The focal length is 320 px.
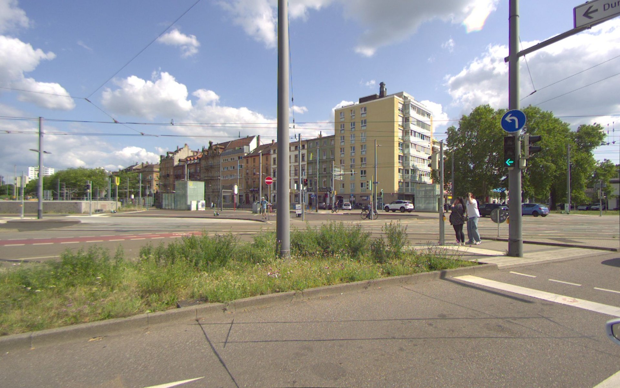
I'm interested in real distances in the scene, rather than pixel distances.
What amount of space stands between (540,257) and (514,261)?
1183 mm

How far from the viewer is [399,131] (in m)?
68.7

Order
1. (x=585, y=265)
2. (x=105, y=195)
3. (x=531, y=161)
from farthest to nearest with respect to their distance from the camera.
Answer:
(x=531, y=161)
(x=105, y=195)
(x=585, y=265)

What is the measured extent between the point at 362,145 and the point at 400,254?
215ft

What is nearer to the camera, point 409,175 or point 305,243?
point 305,243

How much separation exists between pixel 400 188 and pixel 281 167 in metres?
65.7

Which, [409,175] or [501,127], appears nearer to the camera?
[501,127]

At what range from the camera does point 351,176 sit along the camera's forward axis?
2885 inches

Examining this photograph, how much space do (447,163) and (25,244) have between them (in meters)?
66.0

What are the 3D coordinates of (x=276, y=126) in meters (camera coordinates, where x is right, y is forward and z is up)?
(-0.75, 6.64, 1.39)

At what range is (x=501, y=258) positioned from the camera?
7.93 m

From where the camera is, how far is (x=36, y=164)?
2311 cm

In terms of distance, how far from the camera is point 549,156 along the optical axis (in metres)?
58.7

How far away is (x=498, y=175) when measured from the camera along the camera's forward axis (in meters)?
72.5

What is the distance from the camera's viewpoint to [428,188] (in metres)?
49.5

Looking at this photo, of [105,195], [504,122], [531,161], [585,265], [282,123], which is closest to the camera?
[282,123]

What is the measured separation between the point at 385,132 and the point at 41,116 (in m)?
56.7

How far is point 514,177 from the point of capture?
201ft

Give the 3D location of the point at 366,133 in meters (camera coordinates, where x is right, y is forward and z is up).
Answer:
(12.02, 70.12, 13.23)

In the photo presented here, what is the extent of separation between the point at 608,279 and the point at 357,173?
66.1 metres

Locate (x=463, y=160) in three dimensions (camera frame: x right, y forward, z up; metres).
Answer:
(29.41, 61.89, 6.72)

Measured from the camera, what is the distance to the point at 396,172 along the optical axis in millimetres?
67258

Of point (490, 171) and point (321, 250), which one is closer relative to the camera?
point (321, 250)
